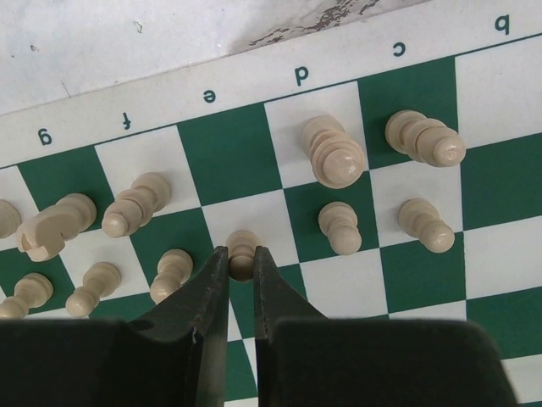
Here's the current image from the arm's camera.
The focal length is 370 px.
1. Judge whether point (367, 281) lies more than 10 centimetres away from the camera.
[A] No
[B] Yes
B
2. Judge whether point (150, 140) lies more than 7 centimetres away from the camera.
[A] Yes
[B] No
A
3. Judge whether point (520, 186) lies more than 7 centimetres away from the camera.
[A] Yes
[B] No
A
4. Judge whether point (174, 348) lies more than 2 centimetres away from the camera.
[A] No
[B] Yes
B
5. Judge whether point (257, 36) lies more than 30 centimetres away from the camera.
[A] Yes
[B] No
B
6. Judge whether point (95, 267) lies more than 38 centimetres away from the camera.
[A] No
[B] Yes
A
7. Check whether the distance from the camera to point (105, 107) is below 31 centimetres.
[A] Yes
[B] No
A
